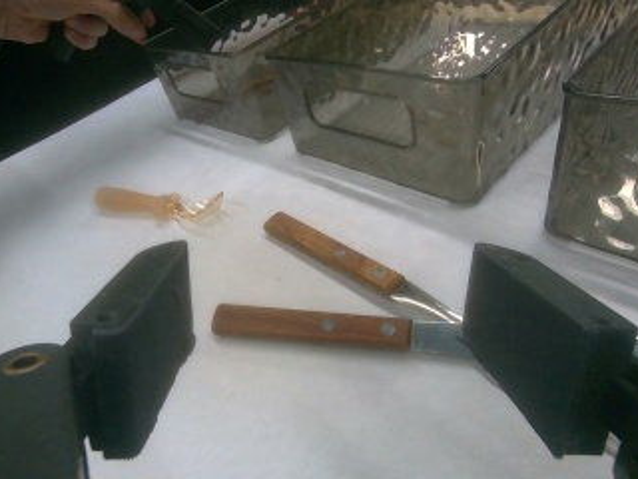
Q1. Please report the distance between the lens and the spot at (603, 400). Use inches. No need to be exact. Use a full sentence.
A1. Along the camera's viewing axis, the spot at (603, 400) is 3 in out.

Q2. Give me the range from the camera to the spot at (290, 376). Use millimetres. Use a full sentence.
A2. The spot at (290, 376) lies at roughly 197 mm from the camera.

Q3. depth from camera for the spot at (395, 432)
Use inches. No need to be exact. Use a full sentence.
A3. The range from the camera to the spot at (395, 432) is 7 in.

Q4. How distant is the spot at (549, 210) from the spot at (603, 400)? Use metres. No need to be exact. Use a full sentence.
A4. From the spot at (603, 400) to the spot at (549, 210) it is 0.16 m.

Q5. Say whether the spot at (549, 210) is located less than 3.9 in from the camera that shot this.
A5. no

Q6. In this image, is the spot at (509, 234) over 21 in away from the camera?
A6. no

